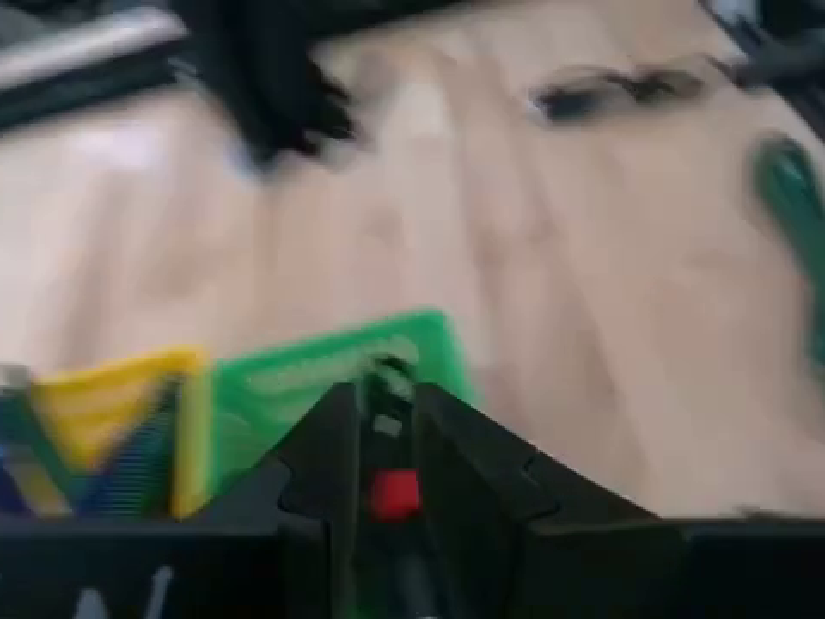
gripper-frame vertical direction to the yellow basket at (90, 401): down
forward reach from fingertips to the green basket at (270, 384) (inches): 5.2
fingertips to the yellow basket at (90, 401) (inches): 8.5
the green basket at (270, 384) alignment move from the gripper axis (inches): 1.6 to the left, then 2.4 down
